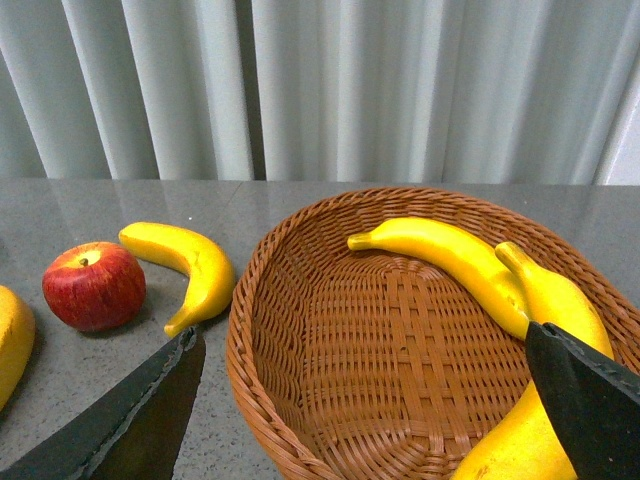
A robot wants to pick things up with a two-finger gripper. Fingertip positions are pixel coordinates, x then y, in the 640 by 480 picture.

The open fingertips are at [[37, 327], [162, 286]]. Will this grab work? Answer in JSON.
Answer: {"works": false, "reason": "slips"}

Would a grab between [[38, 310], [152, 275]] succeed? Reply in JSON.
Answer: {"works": true}

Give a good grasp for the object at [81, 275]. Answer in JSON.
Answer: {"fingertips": [[35, 309], [153, 271]]}

